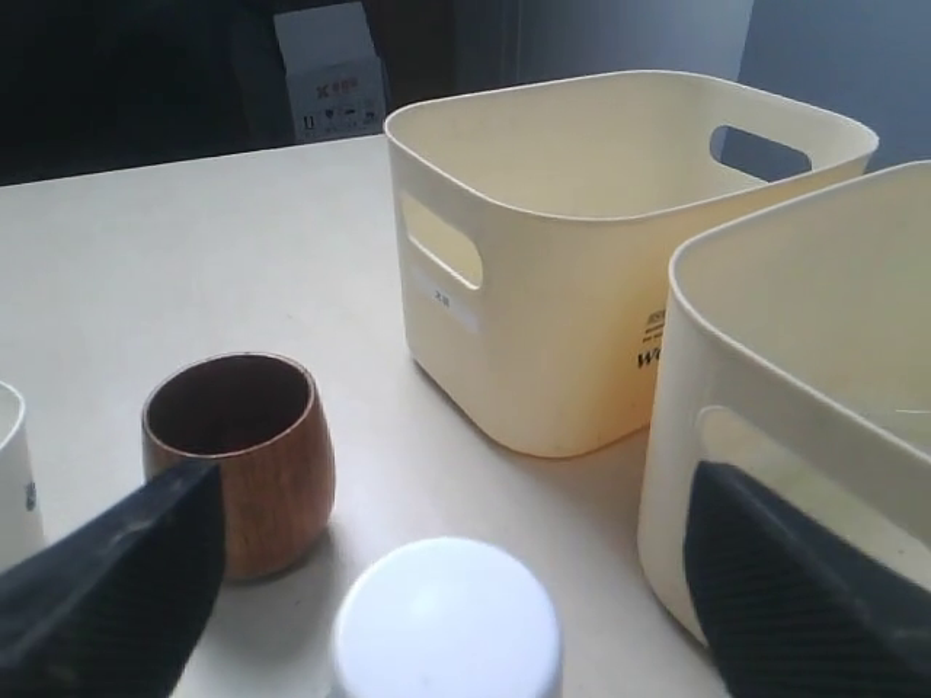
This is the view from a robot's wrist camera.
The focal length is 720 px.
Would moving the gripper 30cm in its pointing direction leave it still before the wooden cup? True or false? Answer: false
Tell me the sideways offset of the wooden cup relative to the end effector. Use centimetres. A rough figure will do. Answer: 10cm left, roughly.
